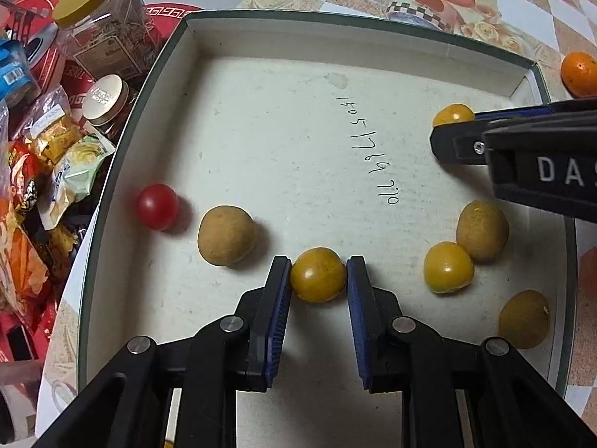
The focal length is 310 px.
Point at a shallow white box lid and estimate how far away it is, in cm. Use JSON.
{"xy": [267, 36], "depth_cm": 15.6}
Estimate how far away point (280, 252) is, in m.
0.131
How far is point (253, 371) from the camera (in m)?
0.062
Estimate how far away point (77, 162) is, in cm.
26.0
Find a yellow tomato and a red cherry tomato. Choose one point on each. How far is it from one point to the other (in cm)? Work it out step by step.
Yellow tomato: pixel (318, 275), depth ≈ 10.8 cm
Red cherry tomato: pixel (157, 205), depth ≈ 12.1 cm
Offset across the image ≈ 7.4 cm
Depth offset = 12.1 − 10.8 = 1.3 cm
Total distance = √(offset across the image² + depth offset²) = √(7.4² + 1.3²) = 7.5 cm
